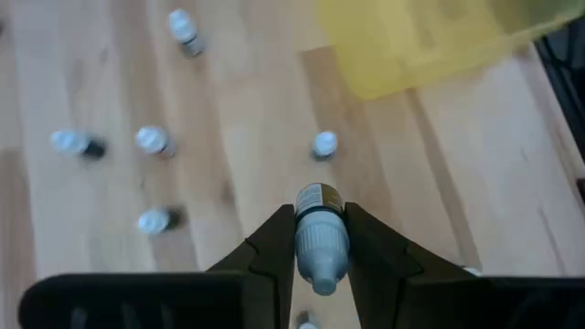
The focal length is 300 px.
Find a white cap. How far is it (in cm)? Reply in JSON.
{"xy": [181, 24], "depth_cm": 24.1}
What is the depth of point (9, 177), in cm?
25.3
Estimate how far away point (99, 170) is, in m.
0.258
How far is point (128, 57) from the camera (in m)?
0.278
